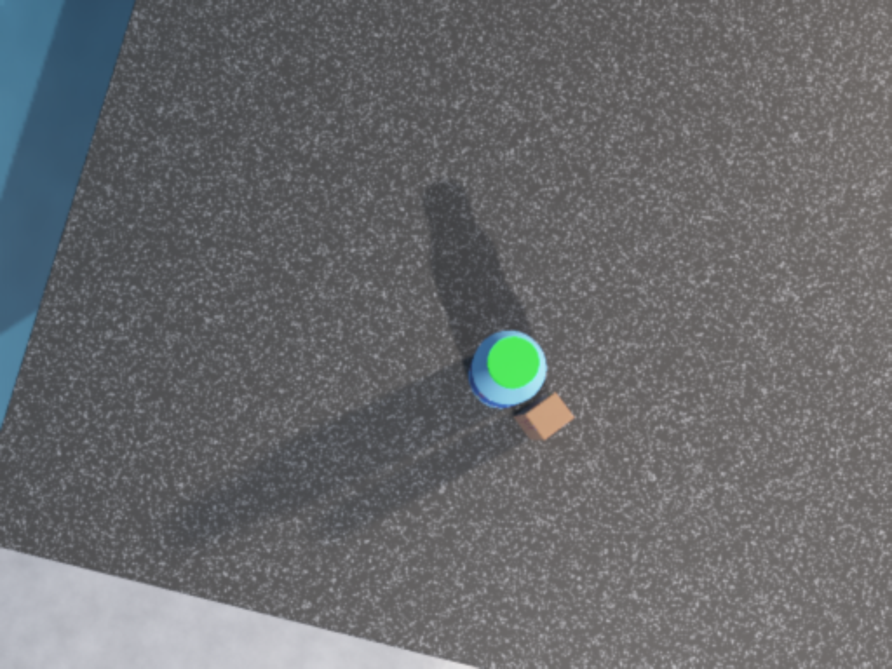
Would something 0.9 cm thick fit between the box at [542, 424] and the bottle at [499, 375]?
no
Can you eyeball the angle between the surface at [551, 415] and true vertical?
90°
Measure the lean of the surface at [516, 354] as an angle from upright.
90°
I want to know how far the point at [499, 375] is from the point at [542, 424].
5.3 cm
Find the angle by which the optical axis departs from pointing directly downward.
7°
